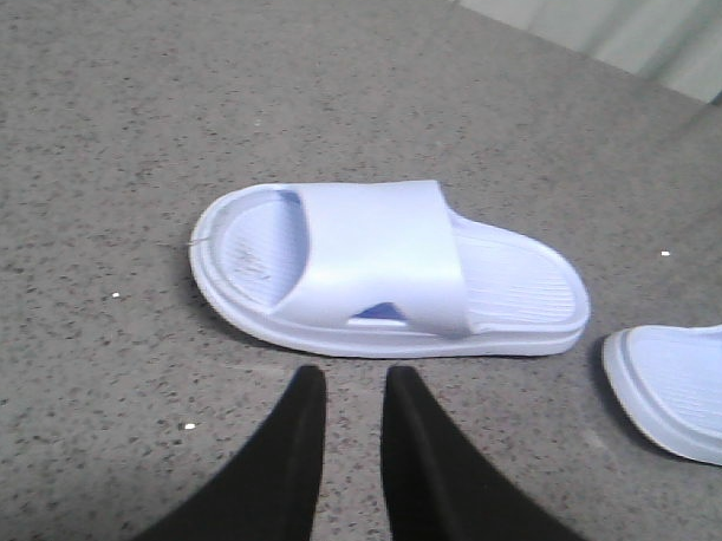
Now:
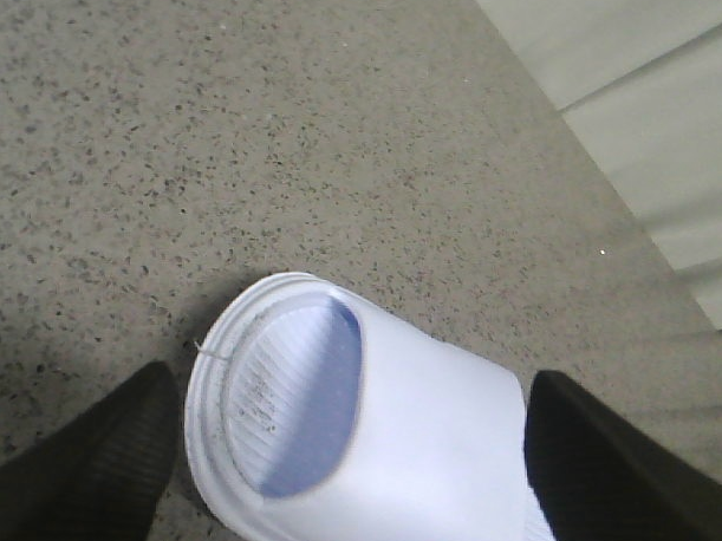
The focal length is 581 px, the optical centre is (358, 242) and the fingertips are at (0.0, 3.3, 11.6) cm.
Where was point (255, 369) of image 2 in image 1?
[237, 247]
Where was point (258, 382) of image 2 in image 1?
[242, 254]
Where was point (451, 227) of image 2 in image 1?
[379, 123]
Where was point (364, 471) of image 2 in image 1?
[324, 271]
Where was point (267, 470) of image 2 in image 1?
[273, 298]
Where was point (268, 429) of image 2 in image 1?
[264, 278]
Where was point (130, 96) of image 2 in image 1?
[89, 134]
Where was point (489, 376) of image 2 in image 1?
[409, 190]
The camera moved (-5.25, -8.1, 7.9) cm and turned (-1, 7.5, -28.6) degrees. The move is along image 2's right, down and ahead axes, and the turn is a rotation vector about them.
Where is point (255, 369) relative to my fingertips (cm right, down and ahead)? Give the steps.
In image 1: (237, 247)
Lens distortion: small
Without the rotation = (237, 247) rotated by (1, -7.5, 28.6) degrees = (174, 158)
Disparity in y = 158 - 369 = -211 px
Pixels from centre = 158 - 242 = -84 px
Depth = (focal length * move down - pixels from centre * move ahead) / disparity = (581 * (-8.1) - (-84) * 7.9) / (-211) = (-4706.1 - (-663.6)) / (-211) = -4042.5 / (-211) = 19.2 cm
Right of the camera = (x - centre x) * depth / focal length = (255 - 358) * 19.2 / 581 = -3.4 cm
Down from the camera = (y - centre y) * depth / focal length = (369 - 242) * 19.2 / 581 = 4.2 cm
From the fingertips = (right, down, depth) - fingertips = (-3.4, 4.2, 19.2) - (0.0, 3.3, 11.6) = (-3.4, 0.9, 7.6) cm
Is that point where the fingertips would close? no
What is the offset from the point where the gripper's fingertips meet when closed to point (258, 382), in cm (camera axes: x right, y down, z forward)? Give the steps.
In image 1: (242, 254)
Lens distortion: small
Without the rotation = (242, 254) rotated by (1, -7.5, 28.6) degrees = (175, 166)
Disparity in y = 166 - 382 = -216 px
Pixels from centre = 166 - 242 = -76 px
Depth = (focal length * move down - pixels from centre * move ahead) / disparity = (581 * (-8.1) - (-76) * 7.9) / (-216) = (-4706.1 - (-600.4)) / (-216) = -4105.7 / (-216) = 19.0 cm
Right of the camera = (x - centre x) * depth / focal length = (258 - 358) * 19.0 / 581 = -3.3 cm
Down from the camera = (y - centre y) * depth / focal length = (382 - 242) * 19.0 / 581 = 4.6 cm
From the fingertips = (right, down, depth) - fingertips = (-3.3, 4.6, 19.0) - (0.0, 3.3, 11.6) = (-3.3, 1.3, 7.4) cm
Is that point where the fingertips would close? no
